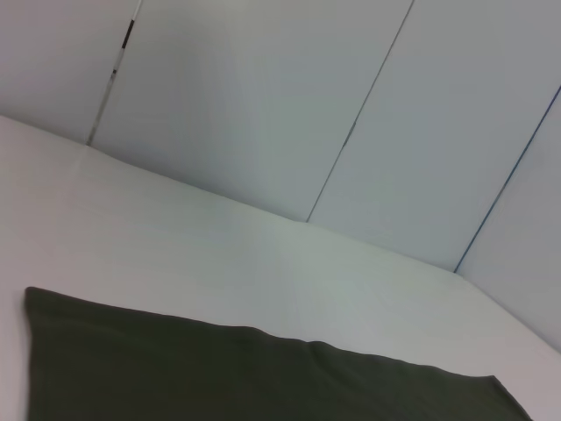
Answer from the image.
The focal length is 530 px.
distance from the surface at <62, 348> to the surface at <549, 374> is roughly 69.1 cm
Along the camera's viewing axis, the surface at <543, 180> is 102.7 cm out.
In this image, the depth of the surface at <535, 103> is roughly 103.8 cm.
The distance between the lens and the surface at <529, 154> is 106.5 cm.
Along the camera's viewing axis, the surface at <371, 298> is 73.2 cm out.
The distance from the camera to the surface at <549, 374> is 77.2 cm.
